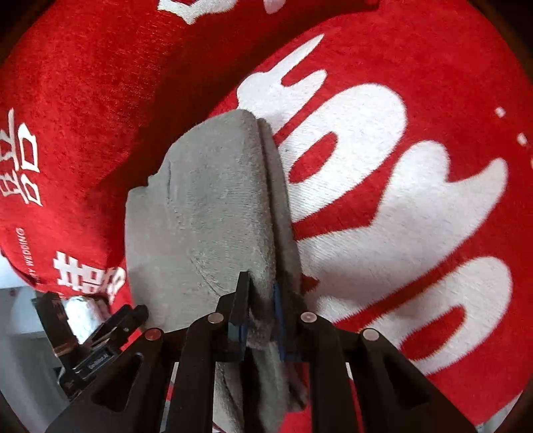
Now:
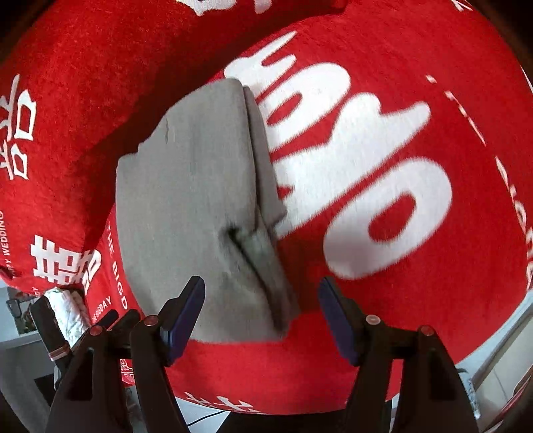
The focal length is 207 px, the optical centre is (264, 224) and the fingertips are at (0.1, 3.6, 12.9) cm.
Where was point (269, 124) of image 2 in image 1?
[292, 180]
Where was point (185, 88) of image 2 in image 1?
[189, 119]
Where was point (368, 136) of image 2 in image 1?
[428, 213]
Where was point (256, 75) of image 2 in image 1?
[275, 100]
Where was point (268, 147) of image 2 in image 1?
[291, 214]
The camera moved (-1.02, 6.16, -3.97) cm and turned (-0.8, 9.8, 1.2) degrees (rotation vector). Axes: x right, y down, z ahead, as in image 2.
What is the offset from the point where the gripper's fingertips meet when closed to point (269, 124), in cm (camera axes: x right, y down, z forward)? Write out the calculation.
In image 1: (292, 180)
Lens distortion: too large to triangulate
Depth by eye ≈ 18.0 cm
Right of the camera ≈ 0.5 cm
Down from the camera ≈ -9.5 cm
From the fingertips = (right, down, depth) - fingertips = (0.5, -9.5, 18.0) - (0.1, 3.6, 12.9) = (0.4, -13.1, 5.1) cm
Between the fingers? no
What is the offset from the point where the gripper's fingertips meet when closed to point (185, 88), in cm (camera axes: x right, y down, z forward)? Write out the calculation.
In image 1: (189, 119)
Lens distortion: too large to triangulate
Depth by eye ≈ 22.4 cm
Right of the camera ≈ -10.8 cm
Down from the camera ≈ -18.7 cm
From the fingertips = (right, down, depth) - fingertips = (-10.8, -18.7, 22.4) - (0.1, 3.6, 12.9) = (-10.9, -22.3, 9.5) cm
Between the fingers? no
